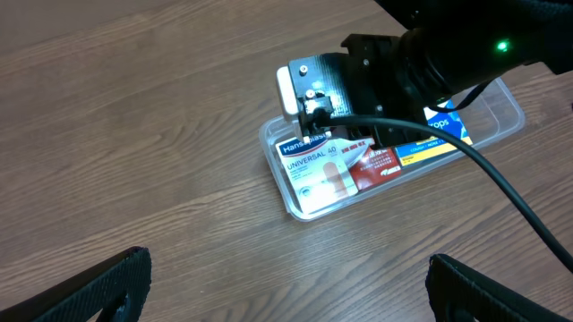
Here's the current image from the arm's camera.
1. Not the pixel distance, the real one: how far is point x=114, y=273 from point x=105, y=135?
46.7 centimeters
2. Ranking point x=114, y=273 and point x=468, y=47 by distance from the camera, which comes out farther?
point x=468, y=47
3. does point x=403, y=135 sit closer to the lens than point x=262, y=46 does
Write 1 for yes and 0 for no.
1
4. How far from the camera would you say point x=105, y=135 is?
46.6 centimeters
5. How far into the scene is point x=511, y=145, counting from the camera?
45.5 centimeters
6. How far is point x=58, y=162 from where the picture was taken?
45.4 centimeters
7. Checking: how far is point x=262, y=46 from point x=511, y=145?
43.9 centimeters
